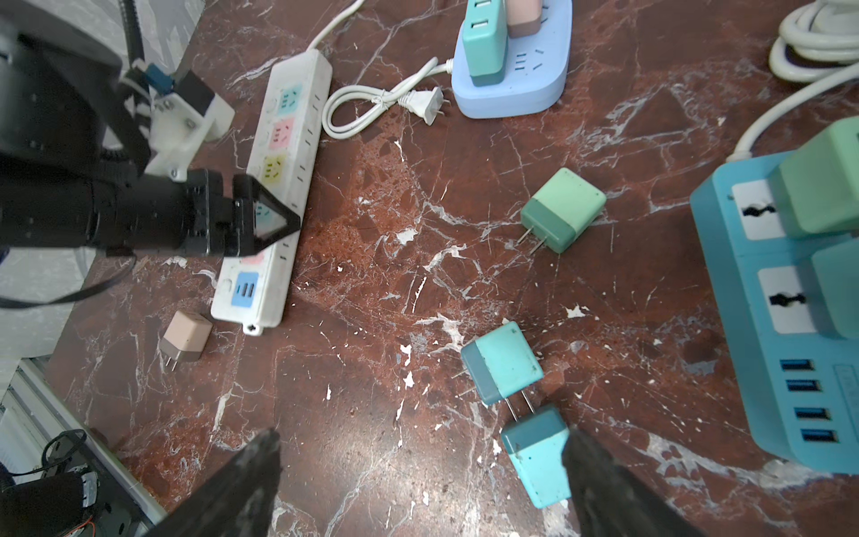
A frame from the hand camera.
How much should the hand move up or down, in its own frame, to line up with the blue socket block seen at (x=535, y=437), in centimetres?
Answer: down: 9.0
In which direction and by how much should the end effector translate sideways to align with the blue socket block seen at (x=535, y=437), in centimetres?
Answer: right: 7.7
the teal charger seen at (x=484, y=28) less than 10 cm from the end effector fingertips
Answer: no
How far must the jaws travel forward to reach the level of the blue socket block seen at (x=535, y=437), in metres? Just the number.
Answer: 0.066
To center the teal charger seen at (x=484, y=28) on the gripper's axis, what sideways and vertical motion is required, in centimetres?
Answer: right: 5.2, up: 13.5
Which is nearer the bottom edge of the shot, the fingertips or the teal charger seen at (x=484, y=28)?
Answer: the fingertips
